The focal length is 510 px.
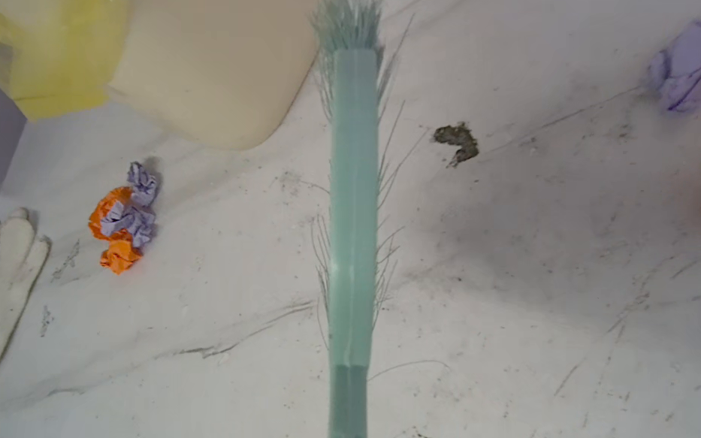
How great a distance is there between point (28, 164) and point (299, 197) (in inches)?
15.07

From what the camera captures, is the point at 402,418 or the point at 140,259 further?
the point at 140,259

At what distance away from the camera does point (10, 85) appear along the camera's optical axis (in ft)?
0.926

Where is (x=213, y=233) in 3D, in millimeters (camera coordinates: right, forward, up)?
(-106, 390, -12)

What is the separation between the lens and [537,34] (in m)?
0.315

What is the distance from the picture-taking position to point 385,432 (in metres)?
0.274

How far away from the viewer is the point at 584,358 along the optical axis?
24.2 cm

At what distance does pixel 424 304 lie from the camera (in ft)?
0.952

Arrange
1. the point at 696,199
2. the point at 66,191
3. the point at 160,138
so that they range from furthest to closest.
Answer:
the point at 66,191, the point at 160,138, the point at 696,199

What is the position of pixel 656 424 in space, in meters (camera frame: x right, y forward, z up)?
(0.135, 0.219, -0.086)

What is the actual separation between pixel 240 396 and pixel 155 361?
0.090m

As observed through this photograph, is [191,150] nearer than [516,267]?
No

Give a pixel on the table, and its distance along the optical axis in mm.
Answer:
[566,391], 240 mm

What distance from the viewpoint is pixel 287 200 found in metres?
0.366

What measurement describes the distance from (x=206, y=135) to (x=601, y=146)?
0.253 metres

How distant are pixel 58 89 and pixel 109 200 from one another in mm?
165

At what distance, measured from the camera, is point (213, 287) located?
37.1cm

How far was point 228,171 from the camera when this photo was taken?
404mm

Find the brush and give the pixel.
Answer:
[349, 196]
